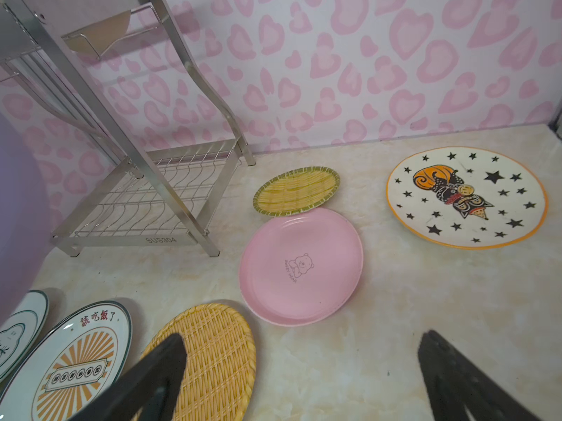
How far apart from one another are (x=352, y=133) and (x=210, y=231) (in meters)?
0.404

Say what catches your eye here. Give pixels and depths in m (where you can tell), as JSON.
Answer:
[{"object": "sunburst plate", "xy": [71, 365], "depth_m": 0.398}, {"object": "pink plate", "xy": [301, 265], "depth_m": 0.385}, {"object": "star plate", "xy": [467, 196], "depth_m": 0.366}, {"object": "dark-rimmed plate", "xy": [2, 342]}]

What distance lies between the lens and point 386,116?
1.756 ft

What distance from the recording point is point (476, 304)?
27.6cm

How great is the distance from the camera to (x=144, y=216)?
620 millimetres

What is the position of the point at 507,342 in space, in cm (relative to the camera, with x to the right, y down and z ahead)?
(25.6, 13.9, 24.5)

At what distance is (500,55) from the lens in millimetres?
404

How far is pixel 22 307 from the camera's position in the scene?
51.0cm

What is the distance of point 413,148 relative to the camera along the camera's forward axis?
492 mm

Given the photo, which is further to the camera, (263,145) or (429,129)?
(263,145)

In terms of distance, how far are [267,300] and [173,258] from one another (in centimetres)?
23.5

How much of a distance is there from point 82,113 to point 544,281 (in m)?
1.104

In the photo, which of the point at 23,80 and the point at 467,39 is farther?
the point at 23,80

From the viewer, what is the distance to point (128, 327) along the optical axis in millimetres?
390

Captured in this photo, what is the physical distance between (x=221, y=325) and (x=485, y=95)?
0.639 meters

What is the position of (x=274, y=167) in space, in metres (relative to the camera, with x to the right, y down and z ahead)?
(-0.015, -0.102, 0.600)

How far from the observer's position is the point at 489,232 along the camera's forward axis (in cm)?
31.4
